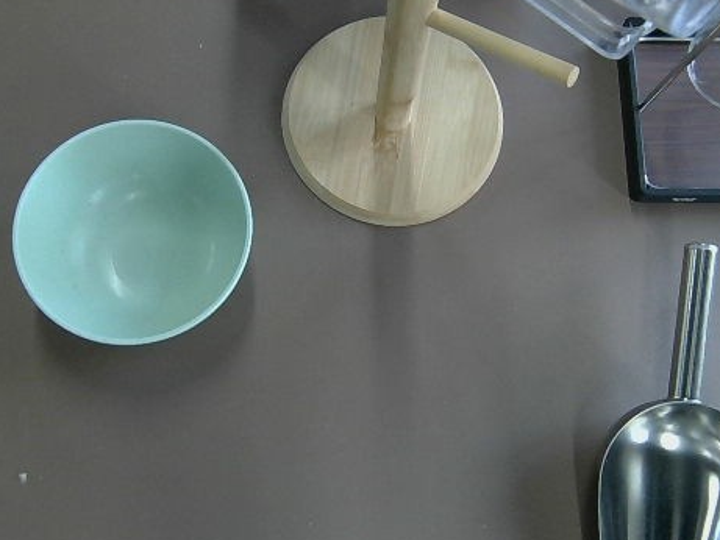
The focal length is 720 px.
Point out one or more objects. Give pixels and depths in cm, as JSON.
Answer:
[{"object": "steel scoop", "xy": [683, 529], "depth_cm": 41.8}]

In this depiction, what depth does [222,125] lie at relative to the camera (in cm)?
49.5

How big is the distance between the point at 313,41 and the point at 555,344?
26.8 cm

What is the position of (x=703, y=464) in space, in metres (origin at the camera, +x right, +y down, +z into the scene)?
(0.204, 0.115, 0.423)

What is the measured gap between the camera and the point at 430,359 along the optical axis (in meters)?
0.462

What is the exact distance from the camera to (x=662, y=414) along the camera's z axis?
1.391 ft

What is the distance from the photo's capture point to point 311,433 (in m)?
0.448

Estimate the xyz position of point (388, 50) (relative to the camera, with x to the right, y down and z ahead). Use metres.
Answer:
(0.015, -0.120, 0.397)

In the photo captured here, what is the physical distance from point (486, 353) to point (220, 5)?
306mm

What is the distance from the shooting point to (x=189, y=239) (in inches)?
18.09

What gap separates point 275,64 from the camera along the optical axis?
0.508 metres

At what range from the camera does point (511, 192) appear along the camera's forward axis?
19.38 inches

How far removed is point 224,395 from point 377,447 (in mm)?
101

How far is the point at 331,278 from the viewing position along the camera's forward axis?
47.2cm

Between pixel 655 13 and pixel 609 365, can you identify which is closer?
pixel 655 13

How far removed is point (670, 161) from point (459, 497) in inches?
10.59

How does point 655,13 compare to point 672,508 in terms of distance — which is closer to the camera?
point 655,13

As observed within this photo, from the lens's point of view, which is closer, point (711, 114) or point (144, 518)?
point (144, 518)
